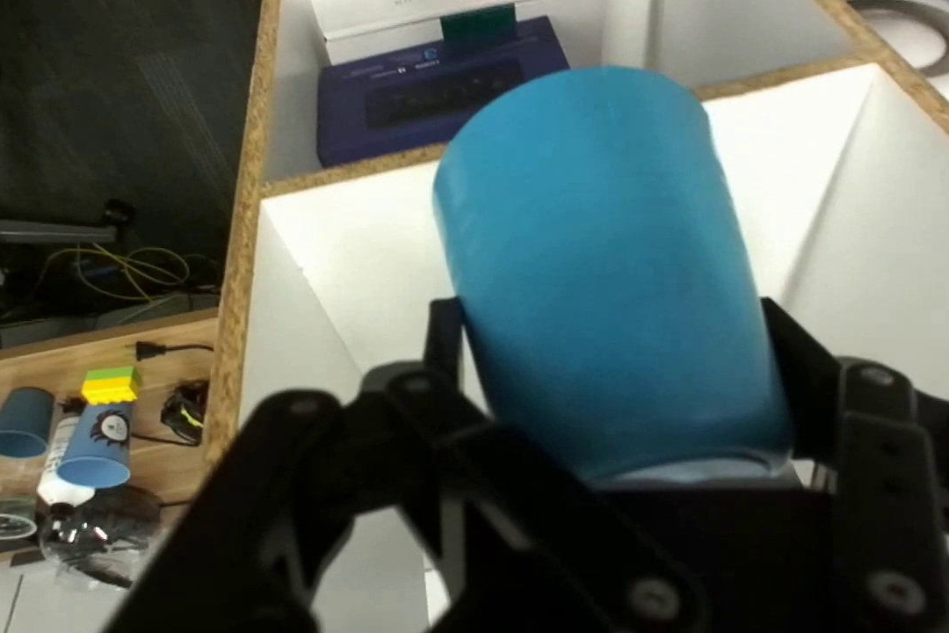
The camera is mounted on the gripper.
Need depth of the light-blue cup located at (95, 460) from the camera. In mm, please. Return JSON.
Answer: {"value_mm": 774}
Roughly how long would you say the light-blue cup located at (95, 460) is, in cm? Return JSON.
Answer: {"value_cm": 10.4}
